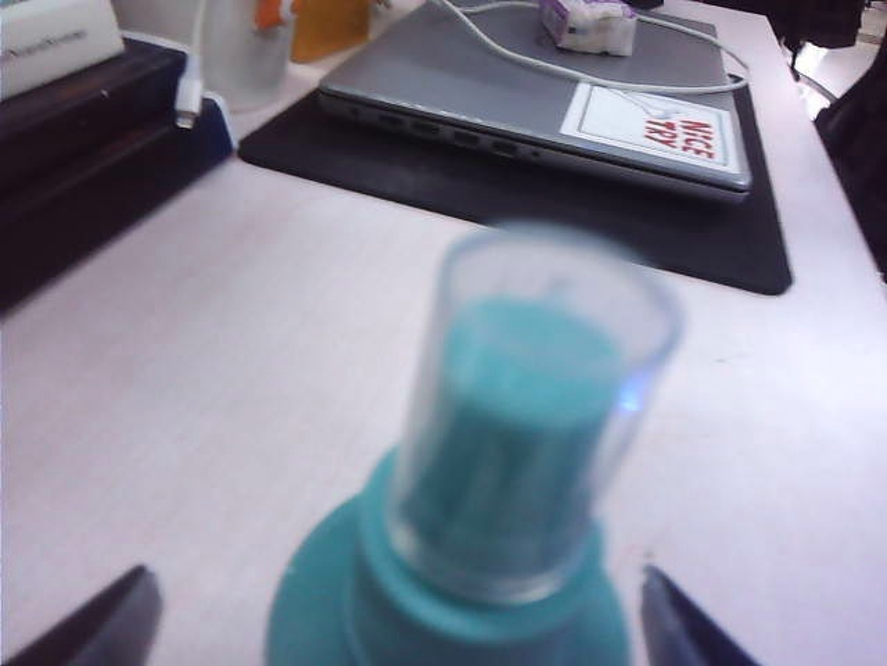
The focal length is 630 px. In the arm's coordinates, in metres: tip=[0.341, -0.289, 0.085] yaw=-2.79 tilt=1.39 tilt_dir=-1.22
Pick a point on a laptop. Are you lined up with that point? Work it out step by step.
Laptop: at (426, 82)
Spot straight below the gripper: below the image
Error right in the image ≈ -0.011 m
Error up in the image ≈ 0.301 m
Image right, in the arm's axes = (cos(yaw), sin(yaw)) = (cos(-2.79), sin(-2.79)) = (-0.939, -0.344)
Image up, in the arm's axes = (-sin(yaw), cos(yaw)) = (0.344, -0.939)
Move = error right * image right + error up * image up = -0.011 * (-0.939, -0.344) + 0.301 * (0.344, -0.939) = (0.114, -0.279) m
Target = tip + move = (0.341, -0.289) + (0.114, -0.279) = (0.455, -0.568) m
Distance to move = sqrt(0.114^2 + (-0.279)^2) = 0.301 m
Lined up (within 0.02 m)? 0.301 >= 0.02, so no
